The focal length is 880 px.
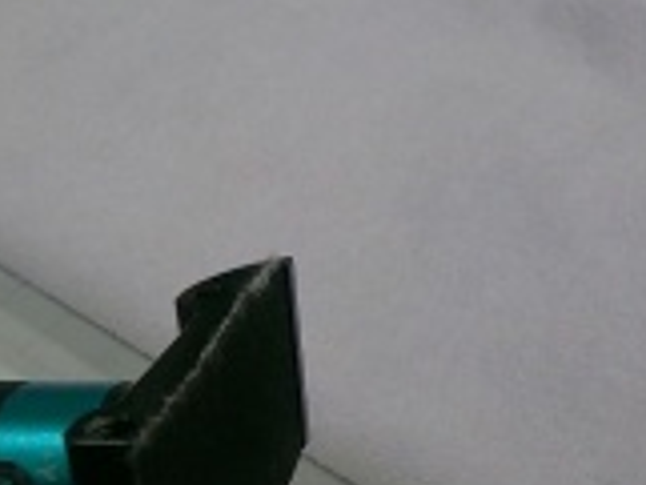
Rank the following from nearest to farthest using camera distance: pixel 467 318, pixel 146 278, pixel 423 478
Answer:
pixel 423 478, pixel 467 318, pixel 146 278

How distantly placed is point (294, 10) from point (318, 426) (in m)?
0.165

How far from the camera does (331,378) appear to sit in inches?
7.75

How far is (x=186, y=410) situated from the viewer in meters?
0.079

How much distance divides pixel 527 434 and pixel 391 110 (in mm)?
118

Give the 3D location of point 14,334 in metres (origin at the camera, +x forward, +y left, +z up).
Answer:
(0.231, 0.073, -0.023)

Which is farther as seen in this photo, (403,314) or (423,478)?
(403,314)

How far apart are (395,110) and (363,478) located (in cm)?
12.1

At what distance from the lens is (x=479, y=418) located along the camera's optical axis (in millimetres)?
179

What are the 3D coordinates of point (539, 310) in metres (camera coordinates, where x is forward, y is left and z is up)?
(0.197, -0.050, -0.016)

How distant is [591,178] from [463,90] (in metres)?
0.053

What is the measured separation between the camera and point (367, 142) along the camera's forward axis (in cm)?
25.2

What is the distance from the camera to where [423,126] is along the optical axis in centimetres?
25.1

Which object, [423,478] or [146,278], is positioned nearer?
[423,478]

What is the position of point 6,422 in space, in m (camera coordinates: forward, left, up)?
(0.083, 0.027, -0.016)

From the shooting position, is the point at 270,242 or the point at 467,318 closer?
the point at 467,318

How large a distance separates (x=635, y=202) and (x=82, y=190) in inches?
5.92

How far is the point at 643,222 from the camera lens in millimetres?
208

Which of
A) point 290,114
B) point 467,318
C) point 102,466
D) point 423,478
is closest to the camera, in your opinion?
point 102,466

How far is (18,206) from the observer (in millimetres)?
258

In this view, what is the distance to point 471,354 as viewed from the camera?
0.632 ft

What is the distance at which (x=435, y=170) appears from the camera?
0.238 metres

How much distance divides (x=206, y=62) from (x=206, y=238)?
3.26 inches
